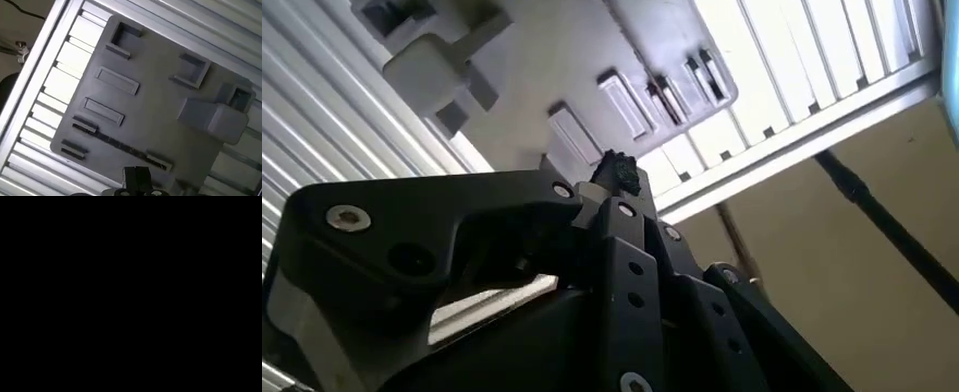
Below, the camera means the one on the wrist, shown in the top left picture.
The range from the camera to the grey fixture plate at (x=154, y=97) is 0.356 m.
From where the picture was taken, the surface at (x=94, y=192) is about 0.364 m away.
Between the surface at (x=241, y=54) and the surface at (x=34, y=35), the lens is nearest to the surface at (x=241, y=54).
